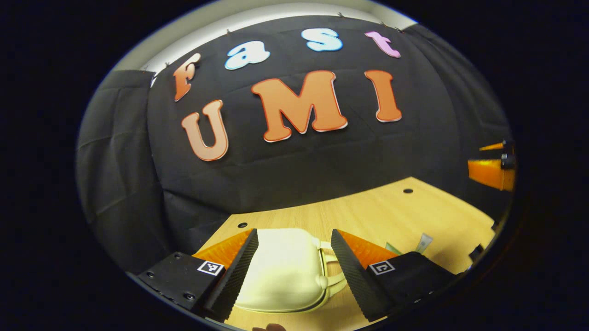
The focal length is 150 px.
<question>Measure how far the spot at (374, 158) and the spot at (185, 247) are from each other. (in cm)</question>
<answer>About 126.0 centimetres</answer>
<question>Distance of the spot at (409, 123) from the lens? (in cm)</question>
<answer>About 58.6 centimetres</answer>
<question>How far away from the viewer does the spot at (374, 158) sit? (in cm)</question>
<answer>About 67.8 centimetres</answer>
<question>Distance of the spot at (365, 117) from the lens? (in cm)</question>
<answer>About 61.7 centimetres</answer>
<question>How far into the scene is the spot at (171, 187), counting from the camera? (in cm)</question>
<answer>About 68.5 centimetres</answer>
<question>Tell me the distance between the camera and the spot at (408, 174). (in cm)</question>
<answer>About 66.8 centimetres</answer>
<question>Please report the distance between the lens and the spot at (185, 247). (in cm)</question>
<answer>About 59.9 centimetres</answer>
